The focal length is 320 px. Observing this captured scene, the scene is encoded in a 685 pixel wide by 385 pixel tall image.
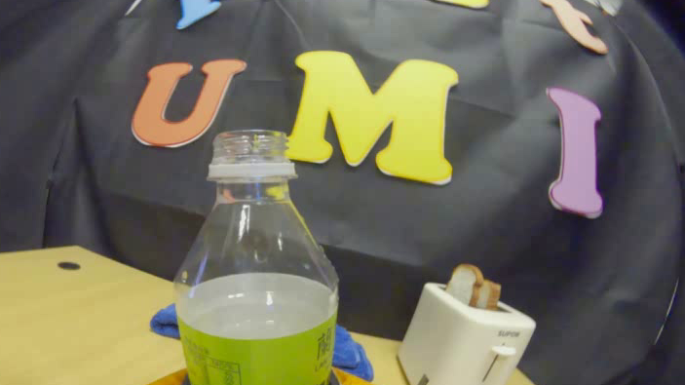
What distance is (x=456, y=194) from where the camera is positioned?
0.57m

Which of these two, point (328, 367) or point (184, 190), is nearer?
point (328, 367)

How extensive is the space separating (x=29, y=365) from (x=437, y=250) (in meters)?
0.66

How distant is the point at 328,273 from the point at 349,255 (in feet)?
1.58

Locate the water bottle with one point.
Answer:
(256, 335)

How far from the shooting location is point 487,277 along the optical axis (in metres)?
0.53

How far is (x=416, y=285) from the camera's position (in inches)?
21.78

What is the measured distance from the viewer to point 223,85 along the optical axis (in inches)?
29.38

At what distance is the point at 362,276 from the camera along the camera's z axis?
57.2 centimetres

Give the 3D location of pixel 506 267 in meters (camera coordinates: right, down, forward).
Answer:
(0.319, 0.143, 0.523)

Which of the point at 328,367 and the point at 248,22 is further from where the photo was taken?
the point at 248,22

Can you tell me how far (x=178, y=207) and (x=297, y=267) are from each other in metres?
0.67

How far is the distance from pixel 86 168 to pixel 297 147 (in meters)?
0.73

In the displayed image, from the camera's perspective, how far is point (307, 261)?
10.2 cm

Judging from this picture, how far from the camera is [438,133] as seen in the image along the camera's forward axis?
1.986 feet

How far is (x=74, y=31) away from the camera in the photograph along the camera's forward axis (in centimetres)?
72.3

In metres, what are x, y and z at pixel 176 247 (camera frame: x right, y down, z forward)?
(-0.387, 0.140, 0.649)

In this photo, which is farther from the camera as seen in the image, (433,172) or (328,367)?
(433,172)
